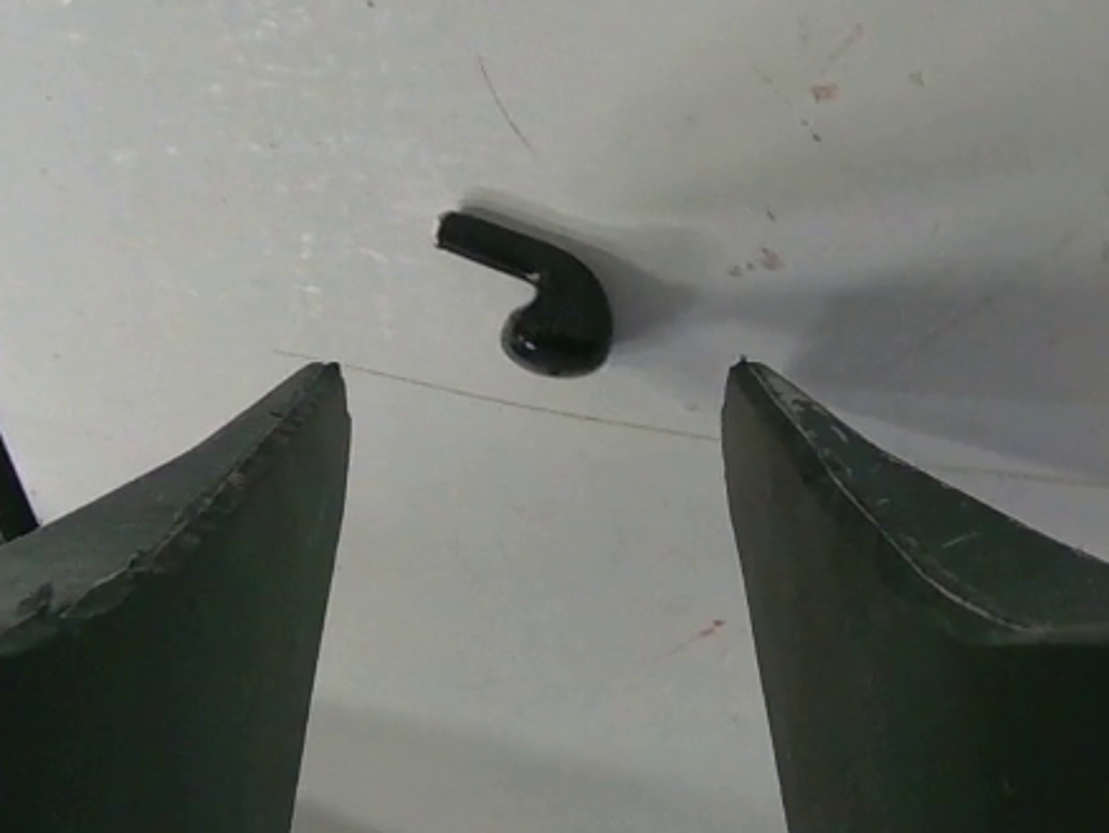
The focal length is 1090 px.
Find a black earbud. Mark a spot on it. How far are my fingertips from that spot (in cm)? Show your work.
Where the fingertips would meet: at (534, 386), depth: about 14.9 cm
Black earbud: at (555, 338), depth: about 15.7 cm
Forward = object depth - fingertip depth = 15.7 - 14.9 = 0.8 cm
Right of the fingertips: about 0.3 cm
Down from the fingertips: about -0.6 cm
Straight-line distance = sqrt(forward^2 + right^2 + down^2) = sqrt(0.8^2 + 0.3^2 + (-0.6)^2) = 1.0 cm
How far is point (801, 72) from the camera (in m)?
0.131
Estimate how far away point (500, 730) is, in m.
0.222
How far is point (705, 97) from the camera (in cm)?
13.8
